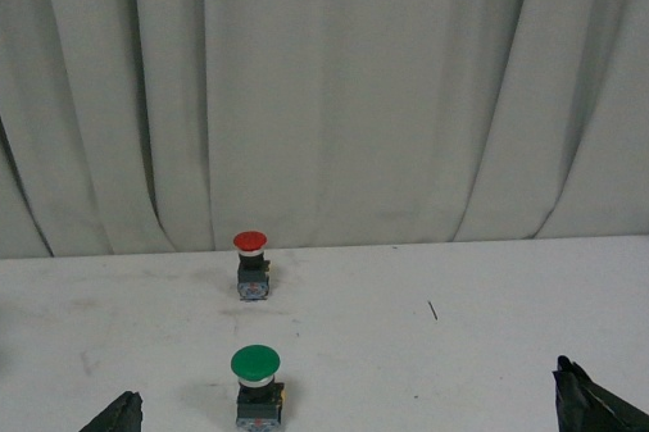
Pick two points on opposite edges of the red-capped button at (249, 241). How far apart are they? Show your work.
Actual size ≈ 3.6 cm
Endpoints: (234, 241), (266, 241)
Size in the image = 266 − 234 = 32 px
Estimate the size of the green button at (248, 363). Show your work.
Actual size ≈ 3.6 cm
Endpoints: (231, 363), (278, 363)
Size in the image = 278 − 231 = 47 px
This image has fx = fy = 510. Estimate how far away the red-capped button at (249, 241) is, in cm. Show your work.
Distance from the camera = focal length × actual size / size in the image = 510 × 3.6 / 32 = 57.4 cm
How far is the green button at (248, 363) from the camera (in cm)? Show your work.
Distance from the camera = focal length × actual size / size in the image = 510 × 3.6 / 47 = 39.1 cm
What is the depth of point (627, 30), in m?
0.54
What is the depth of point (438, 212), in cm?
68.4
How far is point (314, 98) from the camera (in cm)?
58.2
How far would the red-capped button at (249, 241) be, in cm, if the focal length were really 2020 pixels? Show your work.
Distance from the camera = focal length × actual size / size in the image = 2020 × 3.6 / 32 = 227.2 cm
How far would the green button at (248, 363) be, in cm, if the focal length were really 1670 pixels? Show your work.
Distance from the camera = focal length × actual size / size in the image = 1670 × 3.6 / 47 = 127.9 cm
